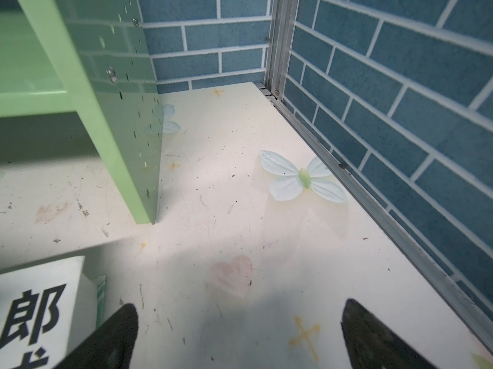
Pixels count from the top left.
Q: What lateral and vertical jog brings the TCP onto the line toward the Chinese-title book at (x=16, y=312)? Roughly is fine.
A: The alignment correction needed for the Chinese-title book at (x=16, y=312) in the end effector's frame is 13 centimeters to the left and 3 centimeters down.
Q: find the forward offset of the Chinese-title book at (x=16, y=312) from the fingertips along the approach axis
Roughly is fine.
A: The forward offset of the Chinese-title book at (x=16, y=312) from the gripper's fingertips along the approach axis is 2 centimeters.
